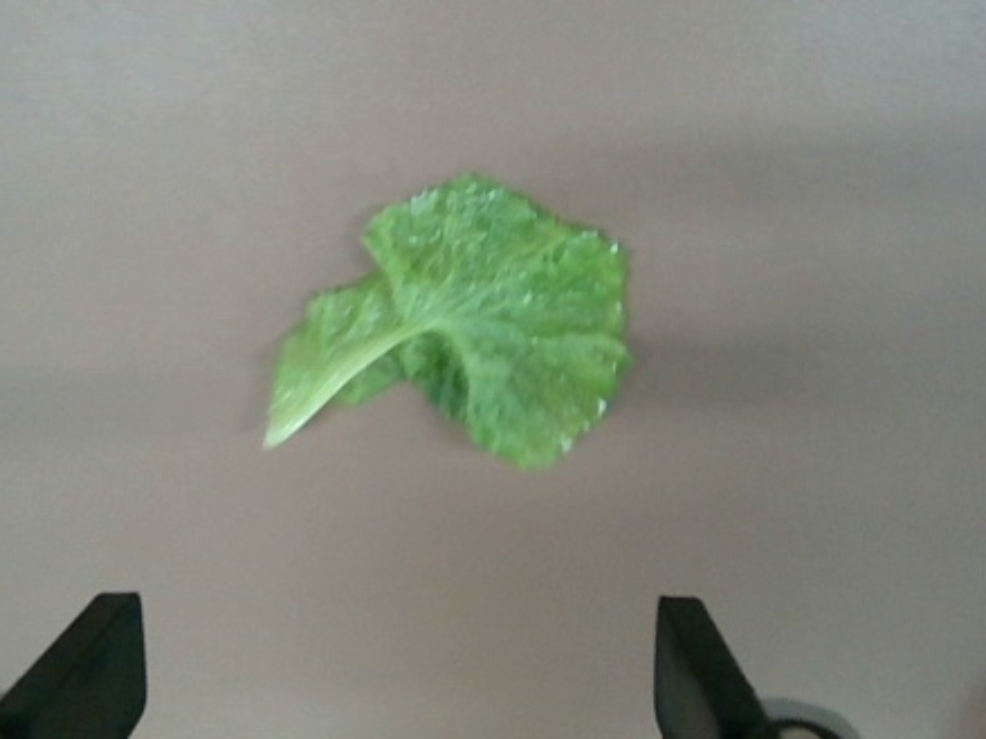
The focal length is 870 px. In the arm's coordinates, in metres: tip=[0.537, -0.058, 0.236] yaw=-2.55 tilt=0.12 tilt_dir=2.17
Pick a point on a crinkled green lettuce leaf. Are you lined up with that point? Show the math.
Crinkled green lettuce leaf: at (488, 306)
Spot straight below the gripper: (430, 345)
Gap right in the picture ≈ 0.027 m
Gap up in the picture ≈ 0.018 m
Picture right, in the arm's axes = (cos(yaw), sin(yaw)) = (cos(-2.55), sin(-2.55)) = (-0.830, -0.558)
Picture up, in the arm's axes = (-sin(yaw), cos(yaw)) = (0.558, -0.830)
Move = gap right × picture right + gap up × picture up = 0.027 × (-0.830, -0.558) + 0.018 × (0.558, -0.830) = (-0.012, -0.030) m
New position = tip + move = (0.537, -0.058) + (-0.012, -0.030) = (0.525, -0.088) m
Length of the move = √((-0.012)² + (-0.030)²) = 0.032 m
Lined up (within 0.02 m)? 0.032 ≥ 0.02, so no
